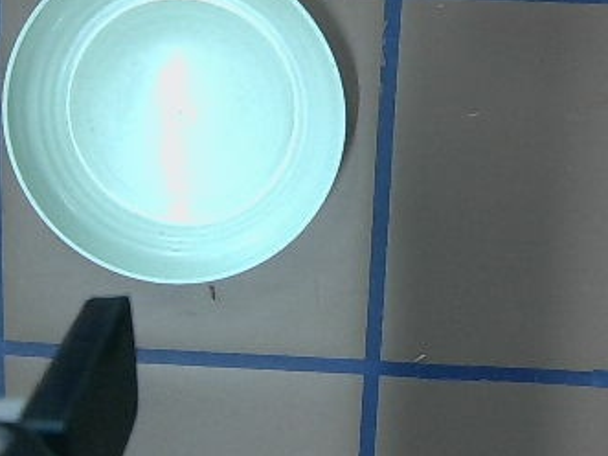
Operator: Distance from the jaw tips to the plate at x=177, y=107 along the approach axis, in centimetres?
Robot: Around 35.1 centimetres to go.
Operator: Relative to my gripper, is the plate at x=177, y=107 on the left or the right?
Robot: left
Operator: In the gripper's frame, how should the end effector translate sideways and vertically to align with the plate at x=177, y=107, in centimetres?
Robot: Shift 11.0 centimetres to the left and 3.7 centimetres down.
